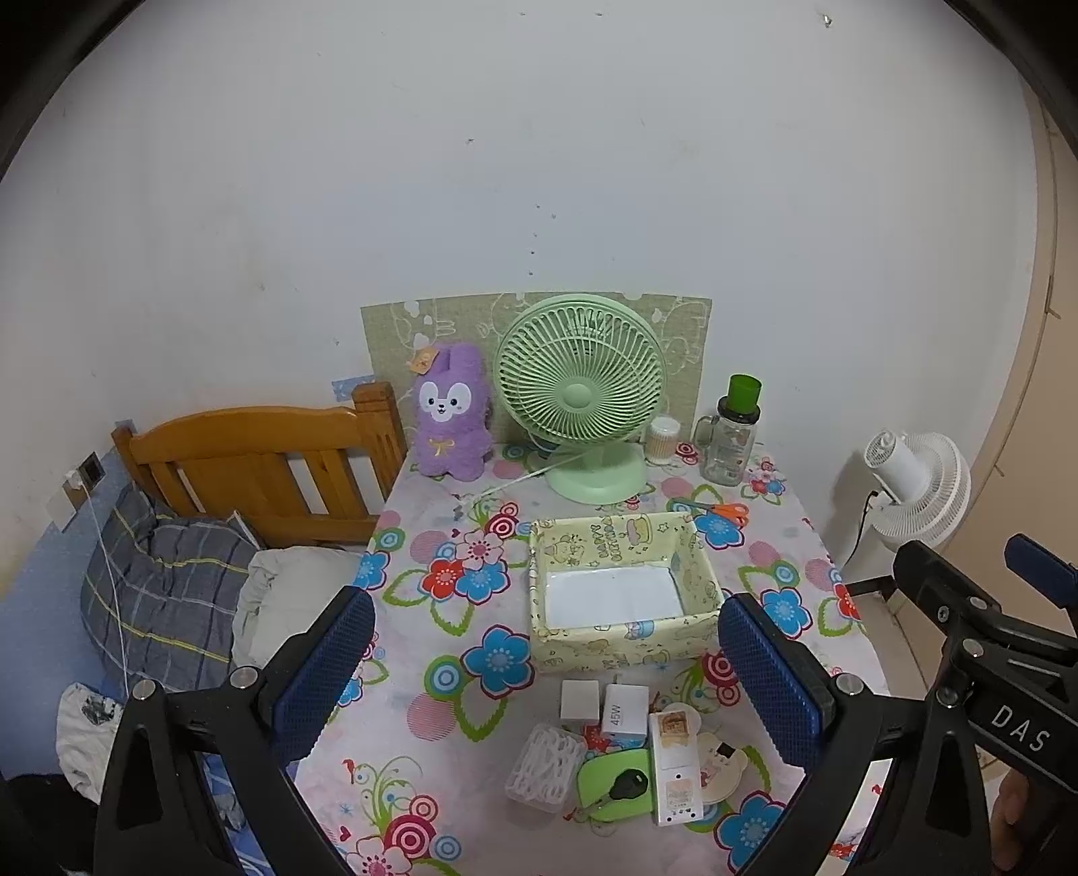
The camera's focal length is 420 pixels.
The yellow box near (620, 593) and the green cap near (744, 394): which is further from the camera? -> The green cap.
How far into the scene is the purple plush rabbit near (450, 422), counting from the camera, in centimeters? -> 64.8 centimeters.
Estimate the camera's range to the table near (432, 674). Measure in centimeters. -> 42.3 centimeters.
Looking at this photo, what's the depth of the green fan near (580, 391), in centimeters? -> 48.3 centimeters.
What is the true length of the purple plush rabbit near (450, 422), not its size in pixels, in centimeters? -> 22.8 centimeters.
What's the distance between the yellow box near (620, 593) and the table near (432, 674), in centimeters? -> 24.9 centimeters.
